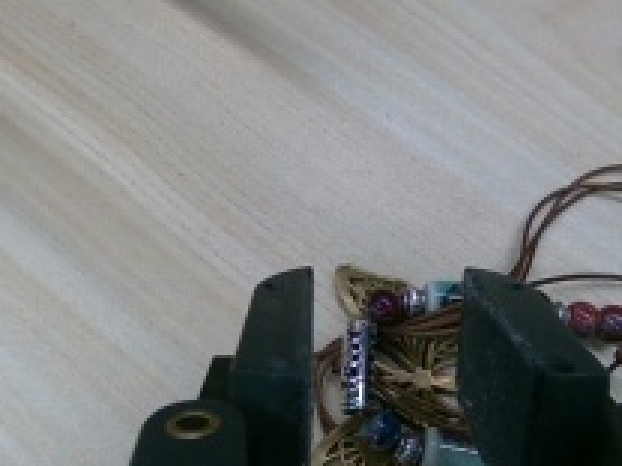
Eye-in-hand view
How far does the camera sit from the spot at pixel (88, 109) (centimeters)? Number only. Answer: 17.0
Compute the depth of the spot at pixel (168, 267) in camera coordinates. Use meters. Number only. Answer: 0.154
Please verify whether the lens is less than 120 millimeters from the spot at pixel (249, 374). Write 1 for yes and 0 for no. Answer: 1
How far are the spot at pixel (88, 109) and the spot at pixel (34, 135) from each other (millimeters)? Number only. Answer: 15
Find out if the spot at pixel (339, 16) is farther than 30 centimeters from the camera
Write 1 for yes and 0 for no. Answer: 0
